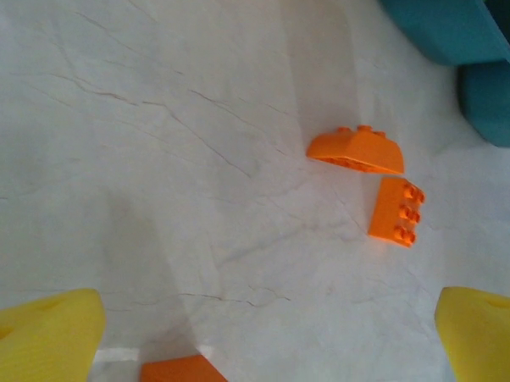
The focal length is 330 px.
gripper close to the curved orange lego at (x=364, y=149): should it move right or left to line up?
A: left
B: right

B

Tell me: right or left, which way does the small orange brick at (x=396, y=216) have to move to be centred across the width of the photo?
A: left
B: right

A

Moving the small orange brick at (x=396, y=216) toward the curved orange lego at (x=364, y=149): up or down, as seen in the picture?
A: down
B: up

B

